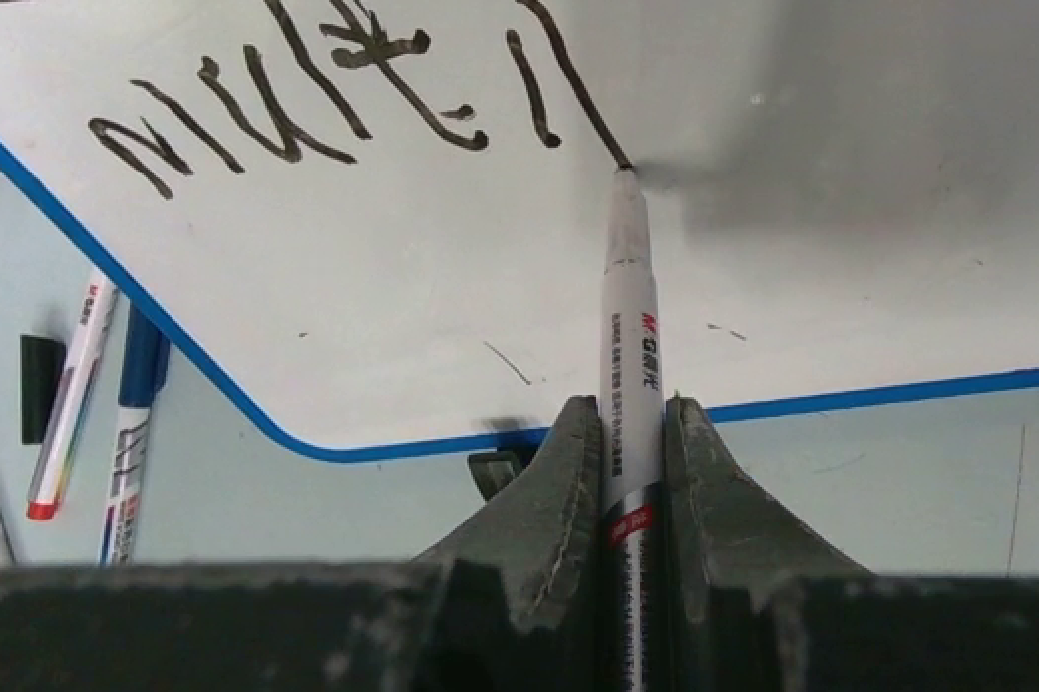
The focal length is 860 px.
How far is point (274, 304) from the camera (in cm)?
20.9
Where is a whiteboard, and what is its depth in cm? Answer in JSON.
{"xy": [1032, 94], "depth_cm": 14.9}
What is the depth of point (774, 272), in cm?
18.4
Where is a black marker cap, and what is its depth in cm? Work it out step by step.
Location: (40, 349)
Endpoints: (42, 338), (42, 439)
Apparent size = 439 - 338 = 101 px
Real size ~ 3.8 cm
Distance = focal length * real size / apparent size = 860 * 3.8 / 101 = 32.4 cm
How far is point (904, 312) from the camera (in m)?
0.188
